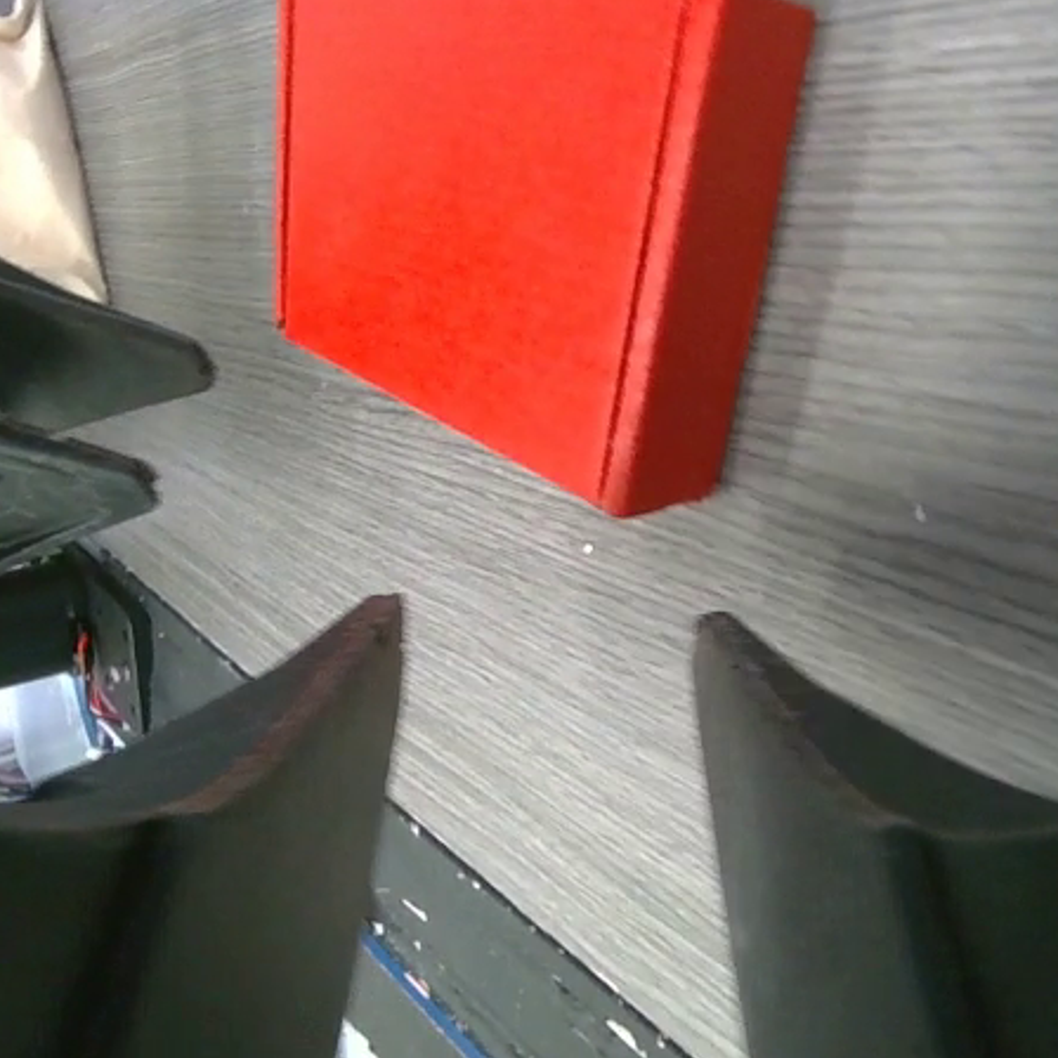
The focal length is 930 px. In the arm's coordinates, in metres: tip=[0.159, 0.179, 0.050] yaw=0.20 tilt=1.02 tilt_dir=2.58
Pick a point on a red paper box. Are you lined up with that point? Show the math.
Red paper box: pixel (537, 161)
Where the gripper would land if it went straight down: (706, 573)
Error right in the picture ≈ -0.017 m
Error up in the picture ≈ 0.072 m
Picture right, in the arm's axes = (cos(yaw), sin(yaw)) = (cos(0.20), sin(0.20)) = (0.980, 0.199)
Picture up, in the arm's axes = (-sin(yaw), cos(yaw)) = (-0.199, 0.980)
Move = error right · picture right + error up · picture up = -0.017 · (0.980, 0.199) + 0.072 · (-0.199, 0.980) = (-0.031, 0.067) m
Goal = tip + move = (0.159, 0.179) + (-0.031, 0.067) = (0.128, 0.246) m
Distance to move = √((-0.031)² + 0.067²) = 0.074 m
Lined up (within 0.02 m)? 0.074 ≥ 0.02, so no
